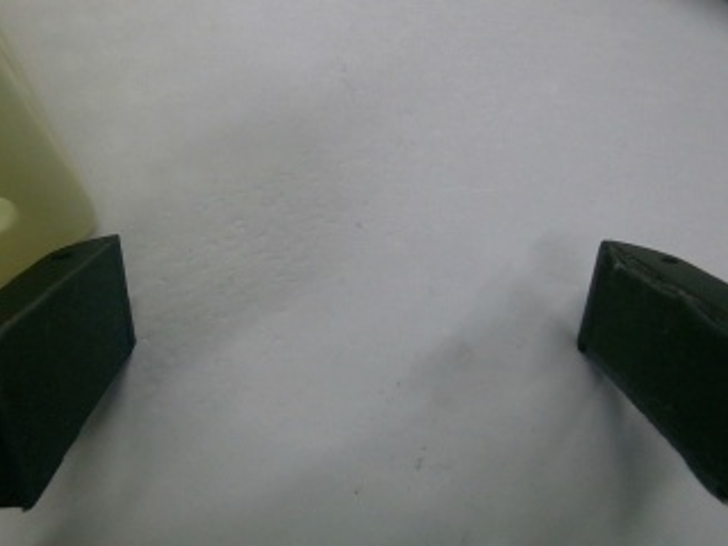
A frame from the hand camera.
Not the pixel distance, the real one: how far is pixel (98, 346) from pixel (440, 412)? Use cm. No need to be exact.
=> 6
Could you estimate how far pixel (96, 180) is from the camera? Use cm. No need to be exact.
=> 11
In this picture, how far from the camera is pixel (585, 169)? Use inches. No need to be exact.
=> 5
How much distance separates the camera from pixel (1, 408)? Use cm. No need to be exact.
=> 6
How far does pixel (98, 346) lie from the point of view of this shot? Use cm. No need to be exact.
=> 8
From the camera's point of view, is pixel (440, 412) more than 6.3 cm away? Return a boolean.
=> true
